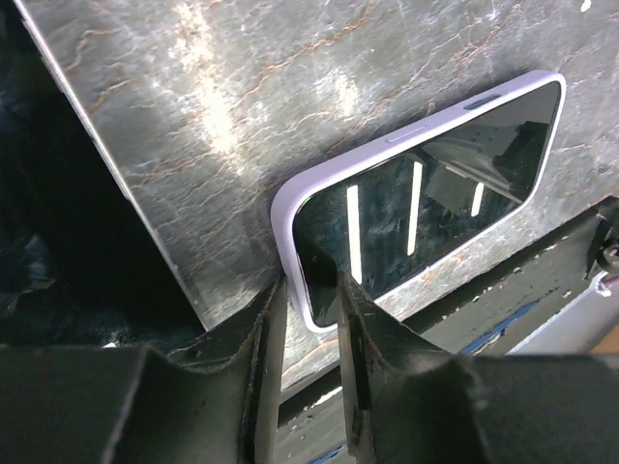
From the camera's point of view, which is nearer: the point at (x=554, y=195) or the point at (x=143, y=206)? The point at (x=143, y=206)
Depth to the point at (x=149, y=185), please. Around 0.105 meters
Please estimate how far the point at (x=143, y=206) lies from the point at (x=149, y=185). Around 0.007 meters
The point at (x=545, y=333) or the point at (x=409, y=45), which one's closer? The point at (x=409, y=45)
